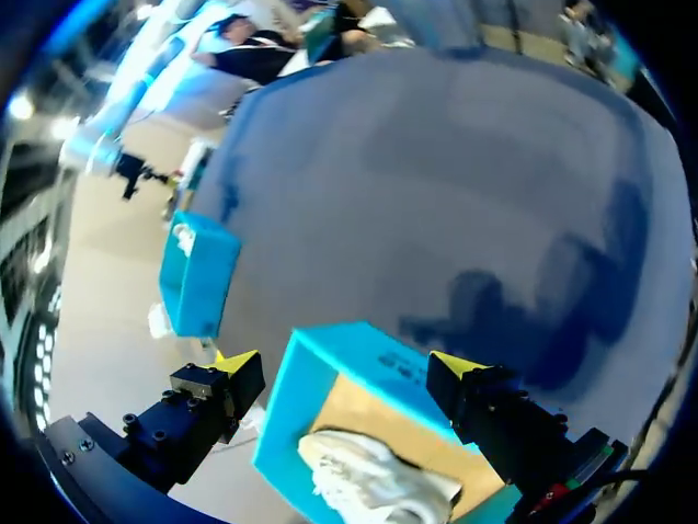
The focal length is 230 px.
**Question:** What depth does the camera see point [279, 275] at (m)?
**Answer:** 0.470

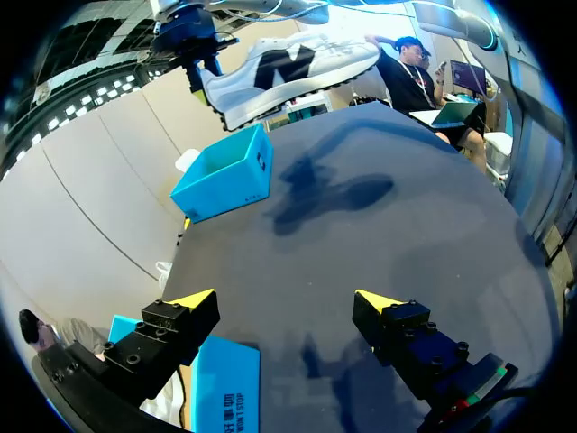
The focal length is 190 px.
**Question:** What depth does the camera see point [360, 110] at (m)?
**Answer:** 0.835

